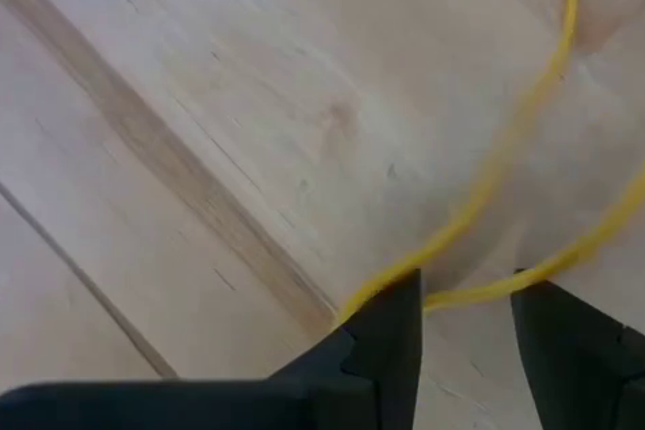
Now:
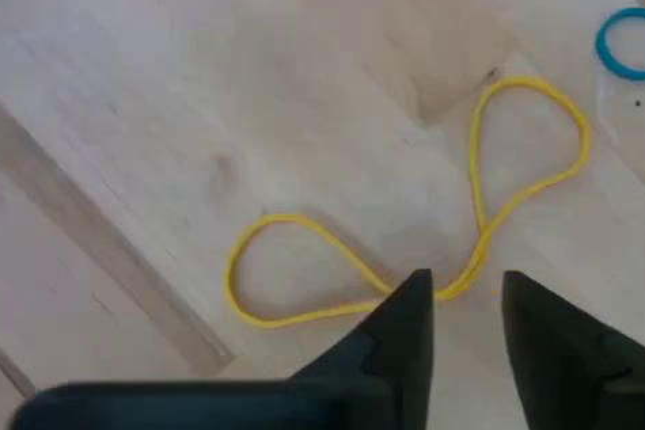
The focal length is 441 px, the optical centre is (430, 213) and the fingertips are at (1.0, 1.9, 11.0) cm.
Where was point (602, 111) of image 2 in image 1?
out of view
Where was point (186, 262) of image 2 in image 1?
[308, 229]
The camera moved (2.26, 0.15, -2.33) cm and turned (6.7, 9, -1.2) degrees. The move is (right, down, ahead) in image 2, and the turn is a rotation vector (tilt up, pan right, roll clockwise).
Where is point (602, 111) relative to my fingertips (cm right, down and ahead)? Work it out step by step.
Match in image 1: out of view, so can't triangulate
Depth by eye ~ 14.8 cm
Right of the camera = (x - centre x) * depth / focal length = (602 - 430) * 14.8 / 441 = 5.8 cm
Down from the camera = (y - centre y) * depth / focal length = (111 - 213) * 14.8 / 441 = -3.4 cm
From the fingertips = (right, down, depth) - fingertips = (5.8, -3.4, 14.8) - (1.0, 1.9, 11.0) = (4.8, -5.3, 3.8) cm
If I closed now, would that point be between the fingertips? no
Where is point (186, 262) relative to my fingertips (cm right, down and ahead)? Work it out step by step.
Match in image 1: (308, 229)
Lens distortion: small
Corrected for the turn = (308, 229) rotated by (-6.7, -9, 1.2) degrees = (227, 280)
Disparity in x = 227 - 186 = 41 px
Pixels from centre = 227 - 430 = -203 px
Depth = (focal length * move right - pixels from centre * move ahead) / disparity = (441 * 2.26 - (-203) * (-2.33)) / 41 = (996.66 - 472.99) / 41 = 523.67 / 41 = 12.8 cm
Right of the camera = (x - centre x) * depth / focal length = (186 - 430) * 12.8 / 441 = -7.1 cm
Down from the camera = (y - centre y) * depth / focal length = (262 - 213) * 12.8 / 441 = 1.4 cm
From the fingertips = (right, down, depth) - fingertips = (-7.1, 1.4, 12.8) - (1.0, 1.9, 11.0) = (-8.1, -0.5, 1.8) cm
If I closed now, would that point be between the fingertips? no
